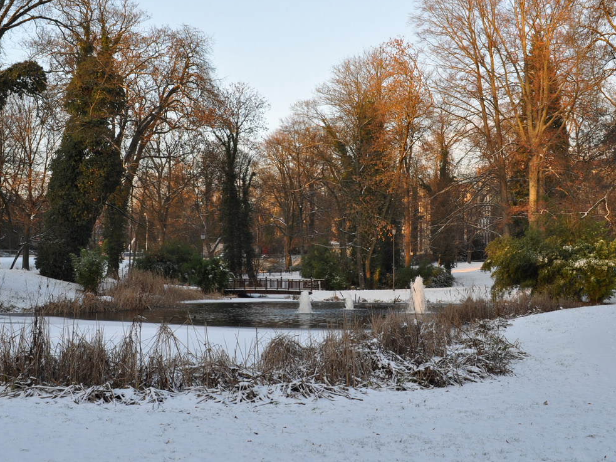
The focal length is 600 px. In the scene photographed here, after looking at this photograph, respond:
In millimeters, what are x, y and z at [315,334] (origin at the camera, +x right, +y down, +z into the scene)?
(111, 1568, 9185)

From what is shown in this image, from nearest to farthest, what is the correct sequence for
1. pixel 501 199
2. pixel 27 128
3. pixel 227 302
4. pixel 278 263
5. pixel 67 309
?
pixel 67 309
pixel 227 302
pixel 501 199
pixel 27 128
pixel 278 263

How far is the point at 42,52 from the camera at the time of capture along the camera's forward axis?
2118cm

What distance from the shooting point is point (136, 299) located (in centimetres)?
1631

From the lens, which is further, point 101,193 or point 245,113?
point 245,113

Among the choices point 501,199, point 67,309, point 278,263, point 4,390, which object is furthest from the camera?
point 278,263

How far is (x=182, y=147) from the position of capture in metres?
25.8

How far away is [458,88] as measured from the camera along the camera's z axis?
23265mm

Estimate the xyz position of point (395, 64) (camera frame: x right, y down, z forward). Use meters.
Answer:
(3.84, -7.29, 26.02)

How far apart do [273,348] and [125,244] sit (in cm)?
1926

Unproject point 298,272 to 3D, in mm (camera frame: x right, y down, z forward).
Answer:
(-641, 2739, 40094)

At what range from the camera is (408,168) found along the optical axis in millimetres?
27199

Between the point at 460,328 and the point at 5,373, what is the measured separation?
621 centimetres

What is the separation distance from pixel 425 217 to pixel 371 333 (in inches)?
976

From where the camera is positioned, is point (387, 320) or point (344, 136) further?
point (344, 136)

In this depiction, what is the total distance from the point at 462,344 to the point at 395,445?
3.90 m

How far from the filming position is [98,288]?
1828 centimetres

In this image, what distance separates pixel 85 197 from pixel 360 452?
19450 millimetres

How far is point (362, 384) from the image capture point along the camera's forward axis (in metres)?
6.34

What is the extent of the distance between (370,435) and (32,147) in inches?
1299

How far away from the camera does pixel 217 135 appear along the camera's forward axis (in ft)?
93.4

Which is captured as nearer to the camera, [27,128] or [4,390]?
[4,390]

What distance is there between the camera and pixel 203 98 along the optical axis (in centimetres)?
2255
